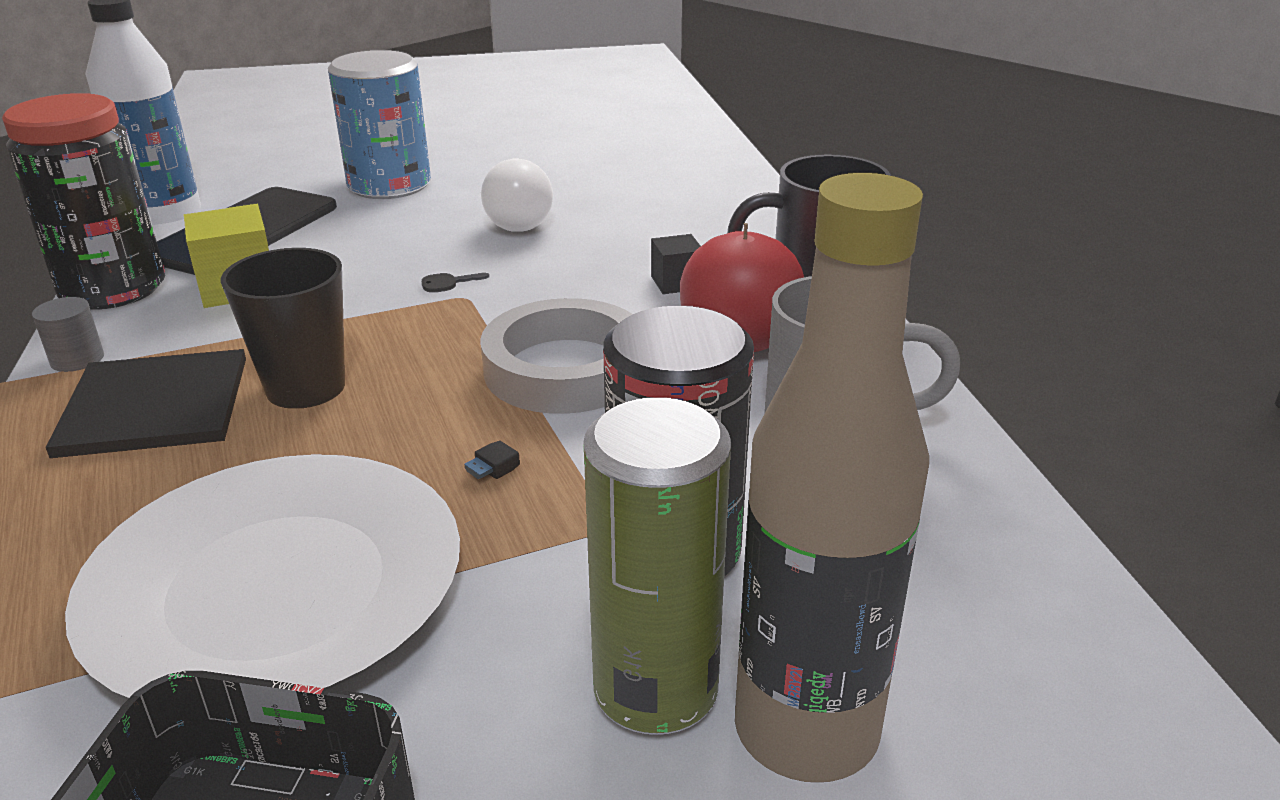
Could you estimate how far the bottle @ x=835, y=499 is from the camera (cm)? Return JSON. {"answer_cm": 33.7}
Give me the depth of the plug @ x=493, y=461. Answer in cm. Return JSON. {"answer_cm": 57.3}
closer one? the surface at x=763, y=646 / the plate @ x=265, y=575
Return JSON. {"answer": "surface at x=763, y=646"}
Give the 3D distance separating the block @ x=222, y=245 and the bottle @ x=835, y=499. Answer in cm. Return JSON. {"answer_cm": 54.5}
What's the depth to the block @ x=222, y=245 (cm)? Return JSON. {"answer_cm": 73.1}
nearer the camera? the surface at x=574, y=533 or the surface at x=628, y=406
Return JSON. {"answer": "surface at x=628, y=406"}
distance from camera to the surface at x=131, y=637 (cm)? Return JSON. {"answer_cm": 46.3}
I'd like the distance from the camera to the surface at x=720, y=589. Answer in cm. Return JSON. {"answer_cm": 40.6}
